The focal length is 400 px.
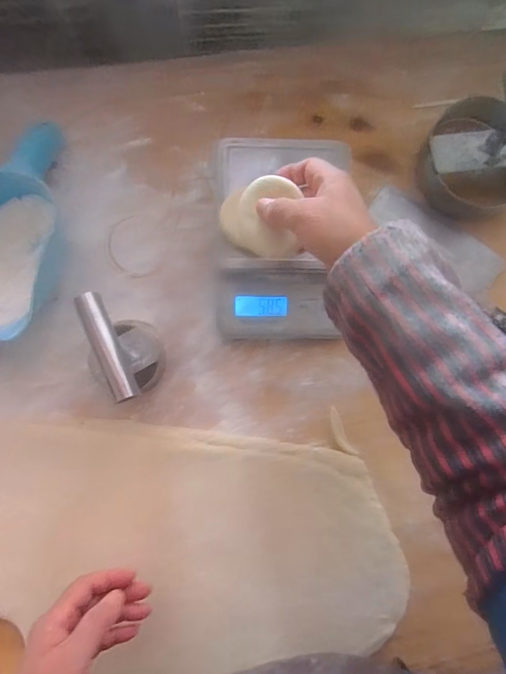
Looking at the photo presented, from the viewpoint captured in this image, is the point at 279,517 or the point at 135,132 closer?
the point at 279,517

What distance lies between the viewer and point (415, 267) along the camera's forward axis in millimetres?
282

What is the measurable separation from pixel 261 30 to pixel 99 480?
2.095 ft

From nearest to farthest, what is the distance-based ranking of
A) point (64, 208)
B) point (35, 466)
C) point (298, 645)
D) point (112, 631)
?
point (112, 631)
point (298, 645)
point (35, 466)
point (64, 208)

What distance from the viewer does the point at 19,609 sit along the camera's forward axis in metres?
0.405

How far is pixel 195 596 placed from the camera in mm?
419

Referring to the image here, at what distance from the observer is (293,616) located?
0.406 m

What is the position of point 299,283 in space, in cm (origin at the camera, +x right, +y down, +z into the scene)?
(5.3, -5.8, 45.5)

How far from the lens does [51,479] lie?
1.424 feet

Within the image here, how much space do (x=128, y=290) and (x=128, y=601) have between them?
329 millimetres

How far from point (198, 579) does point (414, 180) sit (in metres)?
0.543

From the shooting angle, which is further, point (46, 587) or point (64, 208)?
point (64, 208)

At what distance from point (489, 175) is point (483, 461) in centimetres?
41.1

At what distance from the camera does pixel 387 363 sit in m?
0.297

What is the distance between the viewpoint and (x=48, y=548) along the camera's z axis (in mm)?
419

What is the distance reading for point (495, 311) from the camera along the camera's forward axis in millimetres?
470

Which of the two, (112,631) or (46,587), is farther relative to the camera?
(46,587)

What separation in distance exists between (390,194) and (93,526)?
0.525m

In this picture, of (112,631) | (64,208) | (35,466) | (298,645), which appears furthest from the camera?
(64,208)

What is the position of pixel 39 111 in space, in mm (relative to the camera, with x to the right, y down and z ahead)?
(-260, -273, 520)

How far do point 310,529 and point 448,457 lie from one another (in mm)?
215

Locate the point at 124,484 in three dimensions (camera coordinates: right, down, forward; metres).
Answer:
(-0.141, 0.166, 0.436)

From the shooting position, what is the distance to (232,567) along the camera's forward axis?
1.400 feet
